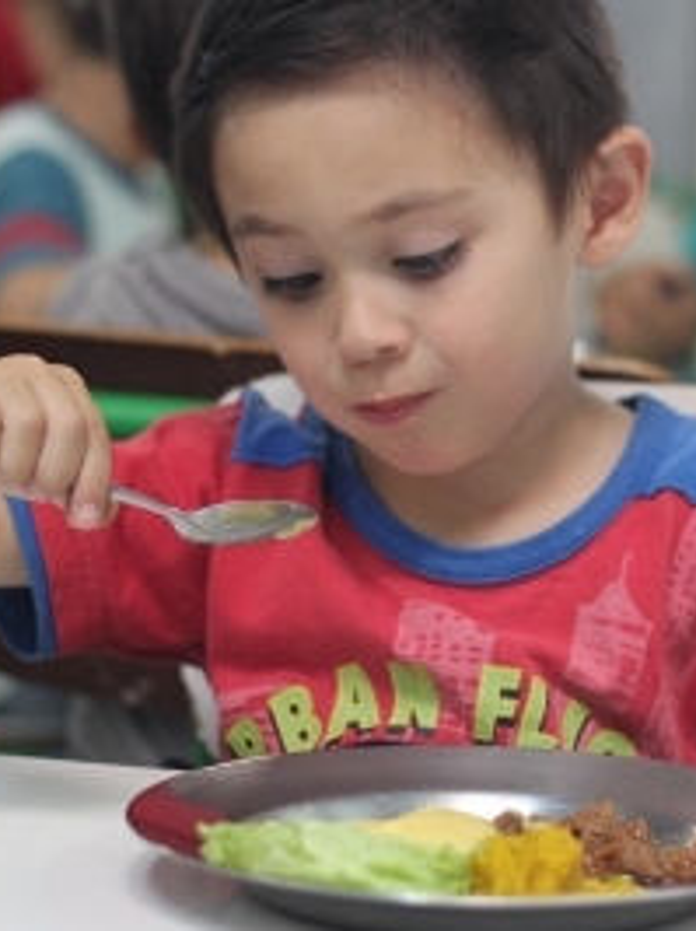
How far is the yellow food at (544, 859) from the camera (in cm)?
98.8
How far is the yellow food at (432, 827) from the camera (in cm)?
105.7
